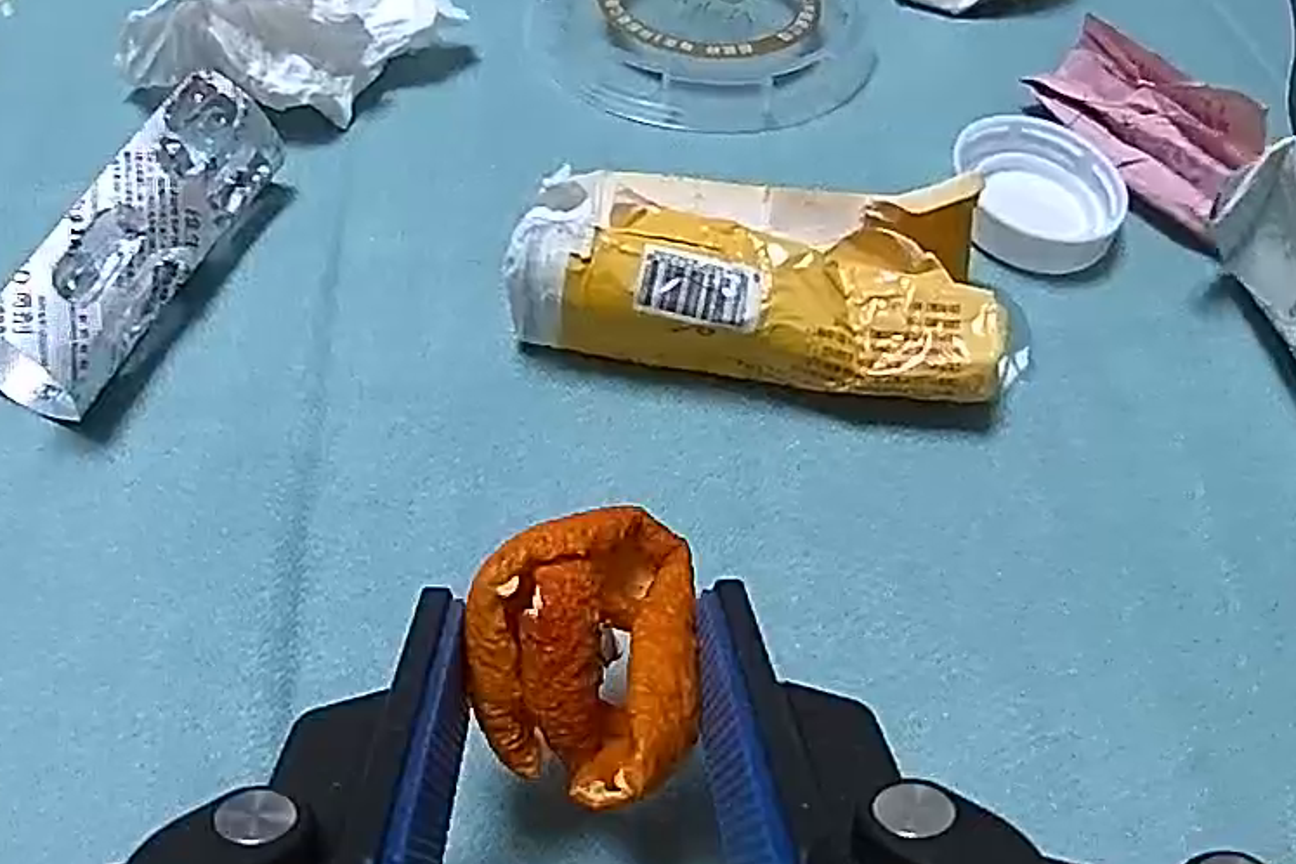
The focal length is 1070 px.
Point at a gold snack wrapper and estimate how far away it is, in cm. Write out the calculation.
Pixel: (679, 273)
Edge pixels: (505, 282), (980, 289)
Apparent size = sqrt((980 - 505)^2 + (289 - 282)^2) = 475 px
Real size: about 8.5 cm
Depth = focal length * real size / apparent size = 1070 * 8.5 / 475 = 19.1 cm
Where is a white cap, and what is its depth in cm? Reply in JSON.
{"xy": [1055, 203], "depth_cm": 21.8}
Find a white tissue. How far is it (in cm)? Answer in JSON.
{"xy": [302, 30], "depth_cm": 23.1}
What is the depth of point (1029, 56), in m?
0.262
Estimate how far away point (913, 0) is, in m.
0.275
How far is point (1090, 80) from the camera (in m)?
0.239
